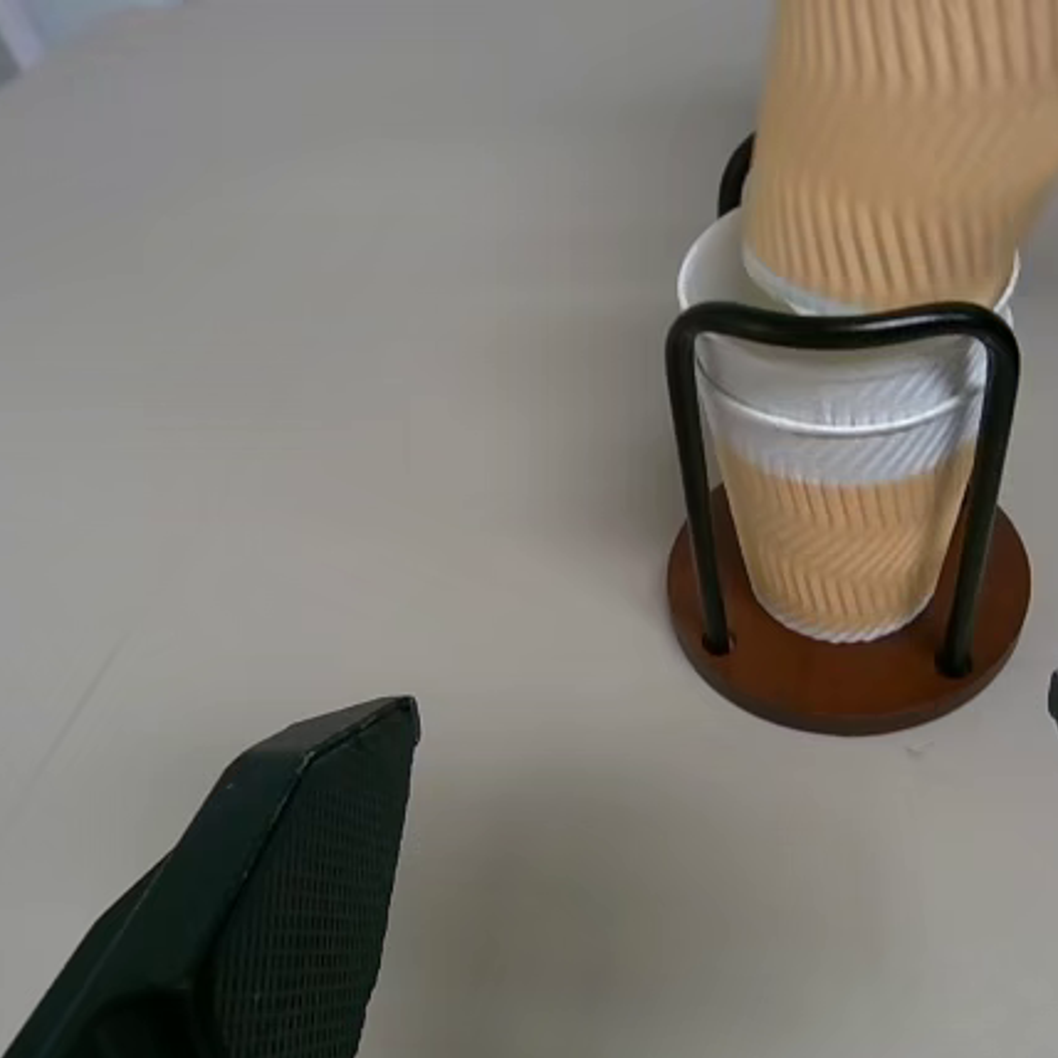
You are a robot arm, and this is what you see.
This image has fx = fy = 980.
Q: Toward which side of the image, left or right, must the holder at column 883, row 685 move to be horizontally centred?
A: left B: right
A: A
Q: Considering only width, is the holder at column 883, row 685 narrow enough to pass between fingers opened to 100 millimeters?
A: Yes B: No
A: A
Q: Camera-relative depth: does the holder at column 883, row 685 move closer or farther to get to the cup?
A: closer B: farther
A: A
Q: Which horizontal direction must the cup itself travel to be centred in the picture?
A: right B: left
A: B
